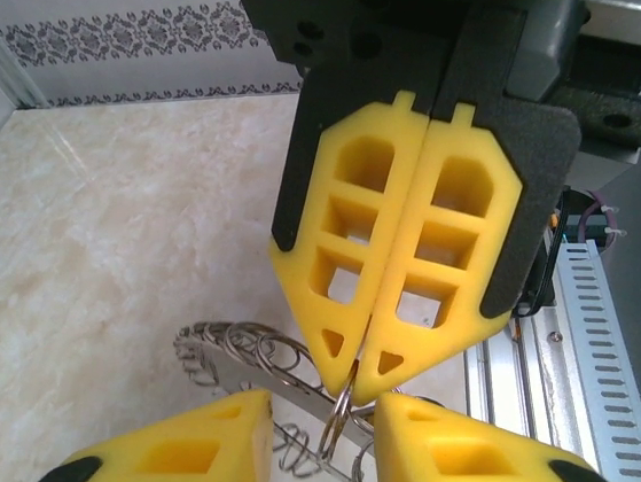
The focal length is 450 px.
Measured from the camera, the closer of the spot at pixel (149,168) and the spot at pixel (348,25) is the spot at pixel (348,25).
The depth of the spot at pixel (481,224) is 8.6 centimetres.
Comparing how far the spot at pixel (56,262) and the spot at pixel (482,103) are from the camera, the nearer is the spot at pixel (482,103).
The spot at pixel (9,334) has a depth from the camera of 47.6 centimetres.
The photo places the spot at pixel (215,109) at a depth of 66.9 centimetres.
